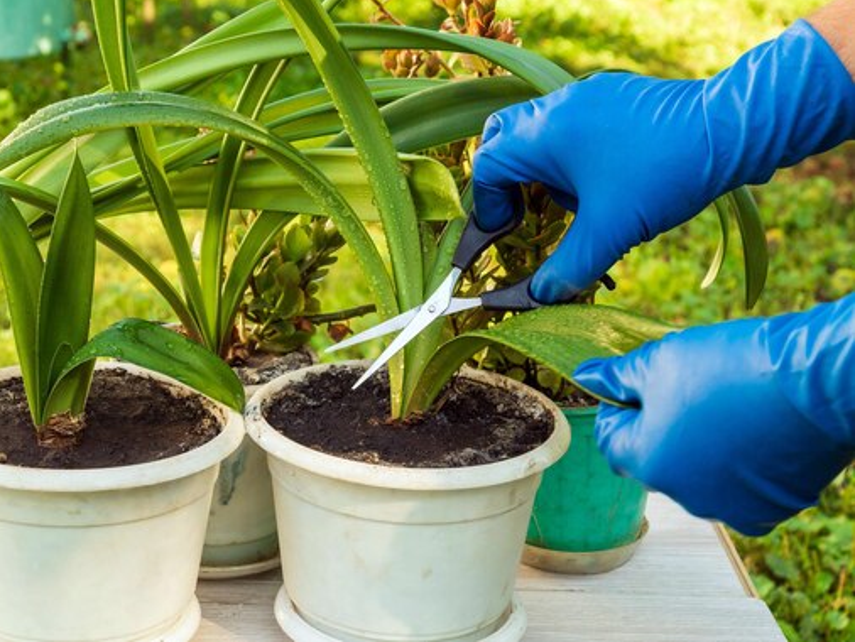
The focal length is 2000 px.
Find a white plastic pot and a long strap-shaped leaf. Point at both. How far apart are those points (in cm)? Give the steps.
White plastic pot: at (242, 516), depth ≈ 115.4 cm
Long strap-shaped leaf: at (352, 41), depth ≈ 113.0 cm
Difference across the image ≈ 27.8 cm
Depth difference = 115.4 − 113.0 = 2.4 cm
Total distance = √(difference across the image² + depth difference²) = √(27.8² + 2.4²) = 27.9 cm
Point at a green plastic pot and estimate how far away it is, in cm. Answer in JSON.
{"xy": [585, 509], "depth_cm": 117.9}
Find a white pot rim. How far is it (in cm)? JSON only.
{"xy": [65, 477], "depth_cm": 99.1}
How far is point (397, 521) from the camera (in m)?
1.017
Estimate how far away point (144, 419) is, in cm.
109.4
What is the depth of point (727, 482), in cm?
95.7
